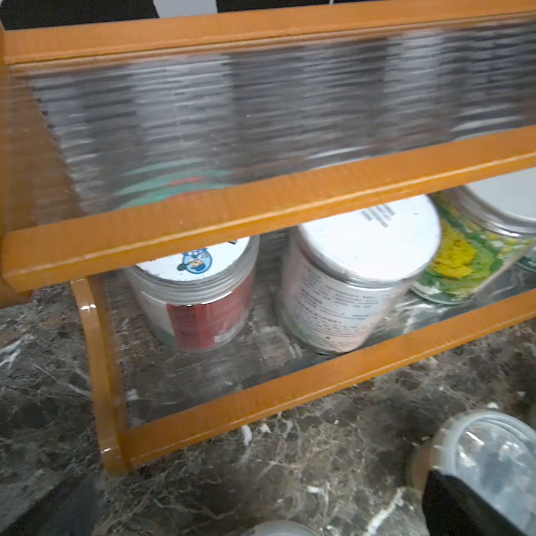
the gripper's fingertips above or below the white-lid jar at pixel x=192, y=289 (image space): below
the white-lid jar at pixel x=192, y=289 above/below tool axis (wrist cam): 0.3 inches up
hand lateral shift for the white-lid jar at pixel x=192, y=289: 1.4 inches to the left
